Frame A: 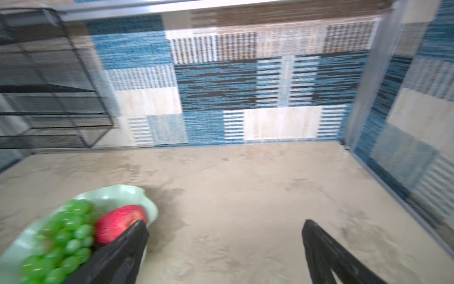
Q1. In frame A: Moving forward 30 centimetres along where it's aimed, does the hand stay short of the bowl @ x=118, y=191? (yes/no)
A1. No.

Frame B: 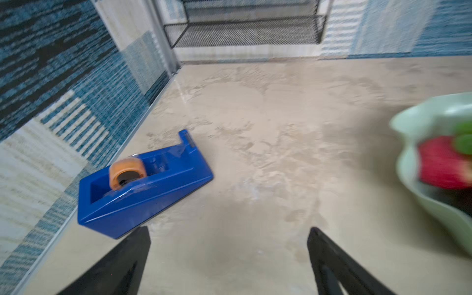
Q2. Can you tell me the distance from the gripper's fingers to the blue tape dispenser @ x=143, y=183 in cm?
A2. 13.6 centimetres.

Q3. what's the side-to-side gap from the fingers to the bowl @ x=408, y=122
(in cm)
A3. Right 22.1 centimetres.

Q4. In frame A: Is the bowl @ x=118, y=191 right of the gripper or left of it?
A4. Left.

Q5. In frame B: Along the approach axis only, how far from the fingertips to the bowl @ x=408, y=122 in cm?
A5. 12.4 centimetres.

